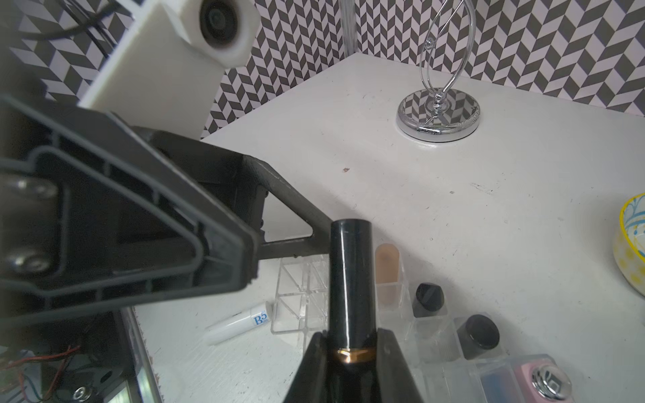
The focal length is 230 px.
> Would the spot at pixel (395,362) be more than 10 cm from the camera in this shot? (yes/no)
No.
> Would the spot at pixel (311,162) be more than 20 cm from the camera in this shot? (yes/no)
Yes.
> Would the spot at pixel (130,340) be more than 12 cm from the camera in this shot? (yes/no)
Yes.
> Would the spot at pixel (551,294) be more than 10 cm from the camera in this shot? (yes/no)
Yes.
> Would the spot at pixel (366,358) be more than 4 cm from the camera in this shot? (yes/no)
Yes.
